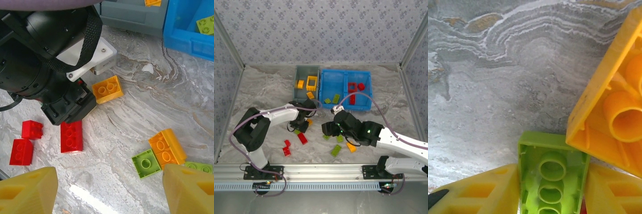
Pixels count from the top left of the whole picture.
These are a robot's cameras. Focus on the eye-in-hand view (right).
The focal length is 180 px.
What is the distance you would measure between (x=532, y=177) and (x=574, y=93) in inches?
1.88

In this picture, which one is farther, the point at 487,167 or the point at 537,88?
the point at 487,167

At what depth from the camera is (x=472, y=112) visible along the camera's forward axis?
9.3cm

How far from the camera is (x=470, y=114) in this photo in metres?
0.09

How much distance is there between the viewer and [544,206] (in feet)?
0.30

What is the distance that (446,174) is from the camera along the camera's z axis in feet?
0.38

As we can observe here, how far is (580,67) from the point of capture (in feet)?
0.24

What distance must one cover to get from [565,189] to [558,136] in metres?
0.03

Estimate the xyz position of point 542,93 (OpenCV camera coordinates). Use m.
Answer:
(0.003, -0.006, 0.080)

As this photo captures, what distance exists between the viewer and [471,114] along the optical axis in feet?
0.31

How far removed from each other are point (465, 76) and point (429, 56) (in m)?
0.02

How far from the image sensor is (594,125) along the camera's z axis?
0.07 meters

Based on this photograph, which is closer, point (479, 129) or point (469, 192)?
point (469, 192)

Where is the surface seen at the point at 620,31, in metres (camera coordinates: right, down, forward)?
(0.030, -0.027, 0.059)

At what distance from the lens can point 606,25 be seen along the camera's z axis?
6.4cm

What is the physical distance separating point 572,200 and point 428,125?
0.09 meters
